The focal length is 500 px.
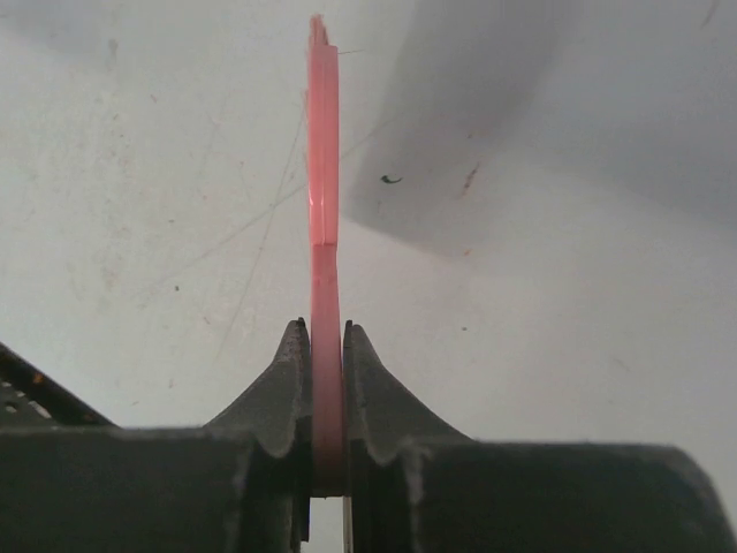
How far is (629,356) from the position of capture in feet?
0.873

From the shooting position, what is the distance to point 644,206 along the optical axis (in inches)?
10.25

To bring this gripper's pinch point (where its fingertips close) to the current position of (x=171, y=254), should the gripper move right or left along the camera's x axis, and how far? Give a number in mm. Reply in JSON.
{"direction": "left", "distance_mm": 131}

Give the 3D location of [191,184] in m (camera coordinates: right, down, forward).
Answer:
(-0.125, -0.064, 0.341)

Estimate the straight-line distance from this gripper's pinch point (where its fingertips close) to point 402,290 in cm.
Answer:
15.5

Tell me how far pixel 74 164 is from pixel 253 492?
419mm

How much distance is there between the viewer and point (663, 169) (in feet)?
0.843

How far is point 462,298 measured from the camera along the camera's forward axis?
0.290 metres

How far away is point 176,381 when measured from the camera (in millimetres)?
353

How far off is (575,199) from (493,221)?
0.043 m

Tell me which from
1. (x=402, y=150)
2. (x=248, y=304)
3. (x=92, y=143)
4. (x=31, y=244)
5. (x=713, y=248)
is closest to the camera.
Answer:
(x=713, y=248)

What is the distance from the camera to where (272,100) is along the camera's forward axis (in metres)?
0.319

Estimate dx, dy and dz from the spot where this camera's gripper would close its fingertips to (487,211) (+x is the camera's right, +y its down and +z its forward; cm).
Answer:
(7.8, -5.3, 13.4)

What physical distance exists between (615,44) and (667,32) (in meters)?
0.023

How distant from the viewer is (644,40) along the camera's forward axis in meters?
0.256

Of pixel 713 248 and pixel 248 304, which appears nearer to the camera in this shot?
pixel 713 248

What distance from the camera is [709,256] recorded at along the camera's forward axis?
25.3 cm

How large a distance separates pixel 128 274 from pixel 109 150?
0.095 m

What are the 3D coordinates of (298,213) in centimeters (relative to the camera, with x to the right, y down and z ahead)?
(-4.5, -4.0, 31.7)

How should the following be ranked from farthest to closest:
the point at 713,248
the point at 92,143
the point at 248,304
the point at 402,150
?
1. the point at 92,143
2. the point at 248,304
3. the point at 402,150
4. the point at 713,248

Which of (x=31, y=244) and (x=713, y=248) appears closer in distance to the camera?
(x=713, y=248)

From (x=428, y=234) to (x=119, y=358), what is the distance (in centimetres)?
25.5

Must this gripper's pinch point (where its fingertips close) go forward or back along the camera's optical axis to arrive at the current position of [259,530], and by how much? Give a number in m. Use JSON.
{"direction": "back", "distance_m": 0.112}

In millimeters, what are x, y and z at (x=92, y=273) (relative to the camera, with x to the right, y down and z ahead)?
(-216, -2, 372)

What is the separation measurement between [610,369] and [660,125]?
127 millimetres

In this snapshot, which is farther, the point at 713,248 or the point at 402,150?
the point at 402,150

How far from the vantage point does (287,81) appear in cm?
31.5
